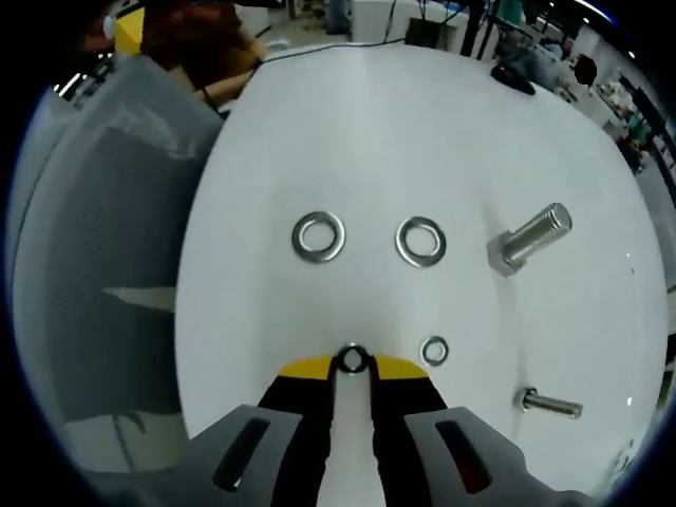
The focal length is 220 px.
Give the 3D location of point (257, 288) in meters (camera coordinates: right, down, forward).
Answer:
(-0.057, 0.020, 0.136)

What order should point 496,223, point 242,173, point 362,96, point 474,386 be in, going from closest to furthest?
1. point 474,386
2. point 496,223
3. point 242,173
4. point 362,96

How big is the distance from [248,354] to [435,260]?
13.3cm

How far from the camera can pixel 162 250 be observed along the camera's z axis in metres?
0.175

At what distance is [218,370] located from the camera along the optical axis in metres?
0.119

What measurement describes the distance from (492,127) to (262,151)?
0.813 feet

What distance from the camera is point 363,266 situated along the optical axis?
0.451ft

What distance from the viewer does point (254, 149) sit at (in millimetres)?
177

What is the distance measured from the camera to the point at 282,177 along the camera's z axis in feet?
0.535

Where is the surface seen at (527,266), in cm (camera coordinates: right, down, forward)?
(14.0, 0.7, 13.0)

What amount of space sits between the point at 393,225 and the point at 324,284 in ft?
0.194

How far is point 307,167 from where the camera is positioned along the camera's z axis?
0.165 meters

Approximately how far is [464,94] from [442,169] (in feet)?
0.551

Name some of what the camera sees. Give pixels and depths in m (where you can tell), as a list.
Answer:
- small washer (351, 360): 0.119 m
- small bolt (548, 401)
- large upright bolt (528, 239): 0.099 m

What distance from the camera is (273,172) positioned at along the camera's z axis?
166mm

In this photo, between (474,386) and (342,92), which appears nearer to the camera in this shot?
(474,386)

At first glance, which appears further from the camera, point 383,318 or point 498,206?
point 498,206

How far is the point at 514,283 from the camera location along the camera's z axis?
0.418 ft
